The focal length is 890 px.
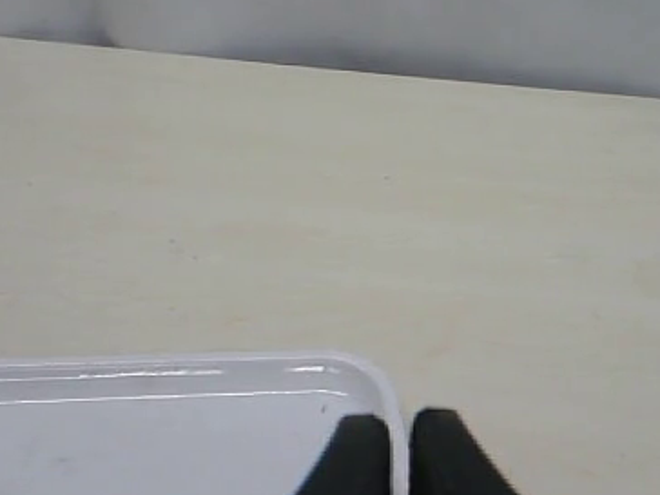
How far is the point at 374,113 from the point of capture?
631 mm

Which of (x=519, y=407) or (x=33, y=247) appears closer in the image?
(x=519, y=407)

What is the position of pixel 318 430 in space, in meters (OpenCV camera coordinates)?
(-0.005, 0.078, 0.380)

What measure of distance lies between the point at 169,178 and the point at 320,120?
0.125 meters

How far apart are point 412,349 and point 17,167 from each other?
0.905ft

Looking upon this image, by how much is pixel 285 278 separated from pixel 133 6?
1.059 feet

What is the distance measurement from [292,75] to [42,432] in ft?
1.245

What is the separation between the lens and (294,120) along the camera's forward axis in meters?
0.617

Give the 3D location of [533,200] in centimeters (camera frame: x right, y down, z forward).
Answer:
(12.5, -2.9, 54.2)

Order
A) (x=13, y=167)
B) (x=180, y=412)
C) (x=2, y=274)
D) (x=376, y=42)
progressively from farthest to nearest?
(x=376, y=42) > (x=13, y=167) > (x=2, y=274) > (x=180, y=412)

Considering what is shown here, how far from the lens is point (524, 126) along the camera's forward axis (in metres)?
0.626

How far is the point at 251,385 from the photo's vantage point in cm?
39.7

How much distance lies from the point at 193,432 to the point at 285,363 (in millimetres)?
51

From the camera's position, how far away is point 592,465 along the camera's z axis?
0.366m

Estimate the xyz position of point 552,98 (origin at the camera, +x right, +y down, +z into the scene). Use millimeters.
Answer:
(166, -111, 665)

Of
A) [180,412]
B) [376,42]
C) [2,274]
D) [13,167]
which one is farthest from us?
[376,42]

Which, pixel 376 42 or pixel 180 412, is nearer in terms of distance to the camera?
pixel 180 412

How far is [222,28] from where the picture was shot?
0.693m

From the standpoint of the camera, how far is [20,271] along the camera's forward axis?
18.22 inches

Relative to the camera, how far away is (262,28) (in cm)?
69.1

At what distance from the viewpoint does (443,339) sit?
1.409 feet

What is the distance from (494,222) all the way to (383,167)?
8.7 centimetres
